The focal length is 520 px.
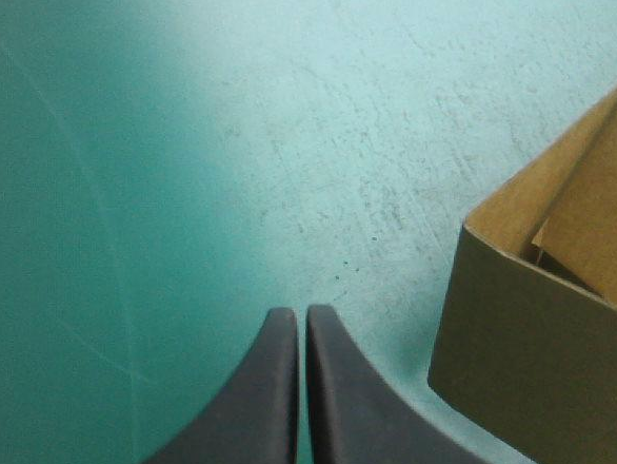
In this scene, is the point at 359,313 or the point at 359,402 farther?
the point at 359,313

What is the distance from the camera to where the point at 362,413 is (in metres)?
0.076

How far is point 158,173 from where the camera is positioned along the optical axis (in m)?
0.449

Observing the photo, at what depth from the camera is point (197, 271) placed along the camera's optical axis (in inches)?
16.65

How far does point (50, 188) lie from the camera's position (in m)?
0.447

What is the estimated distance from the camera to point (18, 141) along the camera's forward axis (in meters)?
0.461

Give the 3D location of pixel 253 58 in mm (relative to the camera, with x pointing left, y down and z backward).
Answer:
(52, -163, -481)

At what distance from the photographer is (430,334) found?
39.9cm

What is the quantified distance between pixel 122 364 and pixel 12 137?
231 millimetres

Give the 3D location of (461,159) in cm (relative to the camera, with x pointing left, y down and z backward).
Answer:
(-12.9, -6.1, -44.1)

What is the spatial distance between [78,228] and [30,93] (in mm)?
147

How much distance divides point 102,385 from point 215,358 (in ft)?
0.284

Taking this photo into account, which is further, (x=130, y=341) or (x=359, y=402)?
(x=130, y=341)

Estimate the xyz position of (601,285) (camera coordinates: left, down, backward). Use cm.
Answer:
(-21.1, 3.8, -38.6)

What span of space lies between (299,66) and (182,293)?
0.755 ft

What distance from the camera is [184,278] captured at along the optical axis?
42.1 centimetres

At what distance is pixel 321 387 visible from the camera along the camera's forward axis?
3.35 inches

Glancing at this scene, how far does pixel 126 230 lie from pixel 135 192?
34 millimetres

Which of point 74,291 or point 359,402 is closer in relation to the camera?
point 359,402

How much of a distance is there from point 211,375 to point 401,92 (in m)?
0.289

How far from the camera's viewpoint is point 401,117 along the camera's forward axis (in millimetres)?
456
